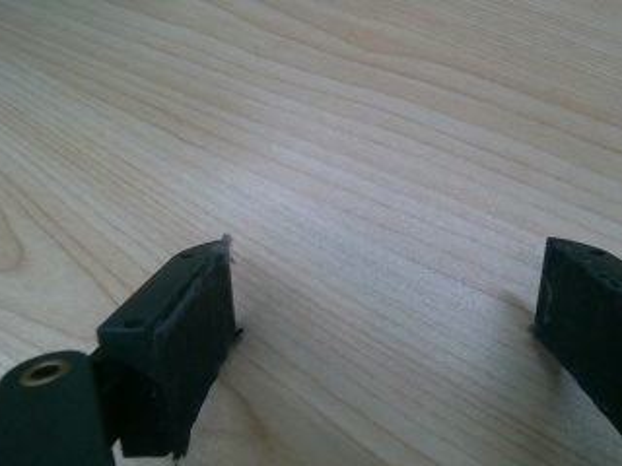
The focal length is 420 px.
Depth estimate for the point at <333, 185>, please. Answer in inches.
~6.3 inches
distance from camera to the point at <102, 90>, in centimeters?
~19.5 centimeters
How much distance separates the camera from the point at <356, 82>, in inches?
~7.2 inches
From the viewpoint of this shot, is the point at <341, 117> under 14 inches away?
yes
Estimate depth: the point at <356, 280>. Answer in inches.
~5.6 inches
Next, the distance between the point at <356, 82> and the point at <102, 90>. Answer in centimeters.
~11.3 centimeters
